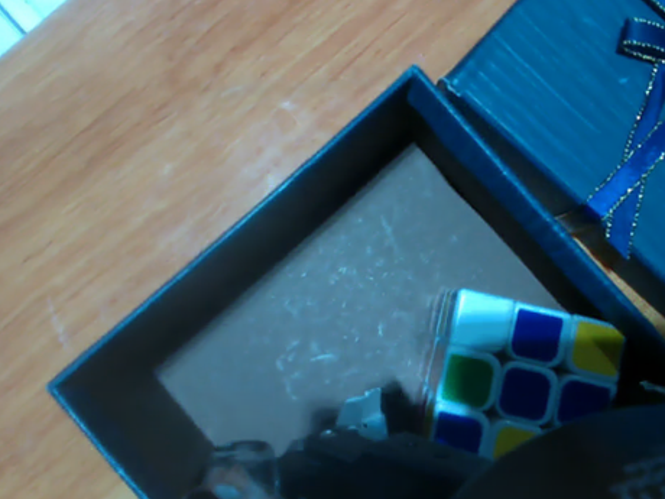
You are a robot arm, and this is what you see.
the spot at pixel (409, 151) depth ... 0.266 m
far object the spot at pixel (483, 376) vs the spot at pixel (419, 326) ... the spot at pixel (419, 326)
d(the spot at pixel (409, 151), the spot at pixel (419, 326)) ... 0.071 m
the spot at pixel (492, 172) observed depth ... 0.198 m
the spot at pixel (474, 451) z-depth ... 0.201 m
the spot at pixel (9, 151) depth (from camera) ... 0.281 m
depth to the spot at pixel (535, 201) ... 0.192 m
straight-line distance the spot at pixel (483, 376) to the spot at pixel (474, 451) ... 0.023 m
